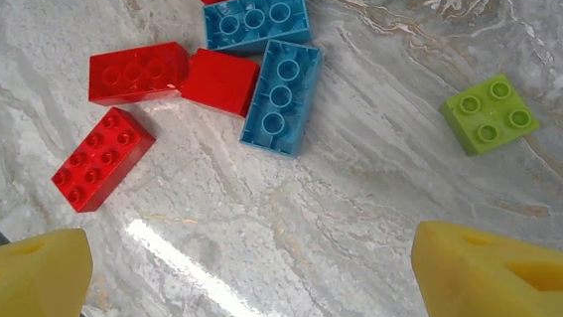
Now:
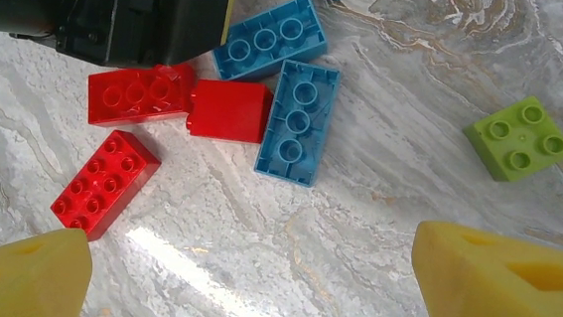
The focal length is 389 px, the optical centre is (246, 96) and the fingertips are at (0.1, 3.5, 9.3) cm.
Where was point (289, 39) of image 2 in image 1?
[277, 21]
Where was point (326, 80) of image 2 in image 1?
[308, 59]
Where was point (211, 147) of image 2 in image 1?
[203, 125]
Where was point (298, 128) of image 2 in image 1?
[281, 103]
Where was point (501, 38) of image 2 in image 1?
[477, 22]
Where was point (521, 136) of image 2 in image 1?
[489, 111]
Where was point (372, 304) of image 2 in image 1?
[350, 272]
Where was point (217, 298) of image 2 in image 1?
[205, 266]
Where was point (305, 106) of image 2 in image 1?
[288, 82]
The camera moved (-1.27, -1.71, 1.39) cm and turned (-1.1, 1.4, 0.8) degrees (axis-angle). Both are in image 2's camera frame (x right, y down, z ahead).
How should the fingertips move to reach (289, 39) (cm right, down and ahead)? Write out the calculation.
Same point in image 1: (277, 21)
Lens distortion: small
Corrected for the turn = (277, 21) rotated by (1.1, -1.4, -0.8) degrees = (266, 13)
Shift in y = 13 - 39 = -26 px
Pixels from centre = 13 - 96 = -83 px
Depth = (focal length × move down - pixels from centre × move ahead) / shift = (389 × (-1.71) - (-83) × 1.39) / (-26) = (-665.19 - (-115.37)) / (-26) = -549.82 / (-26) = 21.1 cm
Right of the camera = (x - centre x) × depth / focal length = (289 - 246) × 21.1 / 389 = 2.3 cm
Down from the camera = (y - centre y) × depth / focal length = (39 - 96) × 21.1 / 389 = -3.1 cm
From the fingertips = (right, down, depth) - fingertips = (2.3, -3.1, 21.1) - (0.1, 3.5, 9.3) = (2.2, -6.6, 11.8) cm
Is that point where the fingertips would close? no
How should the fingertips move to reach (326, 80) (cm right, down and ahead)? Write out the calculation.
Same point in image 1: (308, 59)
Lens distortion: small
Corrected for the turn = (308, 59) rotated by (1.1, -1.4, -0.8) degrees = (298, 51)
Shift in y = 51 - 80 = -29 px
Pixels from centre = 51 - 96 = -45 px
Depth = (focal length × move down - pixels from centre × move ahead) / shift = (389 × (-1.71) - (-45) × 1.39) / (-29) = (-665.19 - (-62.55)) / (-29) = -602.64 / (-29) = 20.8 cm
Right of the camera = (x - centre x) × depth / focal length = (326 - 246) × 20.8 / 389 = 4.3 cm
Down from the camera = (y - centre y) × depth / focal length = (80 - 96) × 20.8 / 389 = -0.9 cm
From the fingertips = (right, down, depth) - fingertips = (4.3, -0.9, 20.8) - (0.1, 3.5, 9.3) = (4.2, -4.4, 11.5) cm
Is that point where the fingertips would close? no
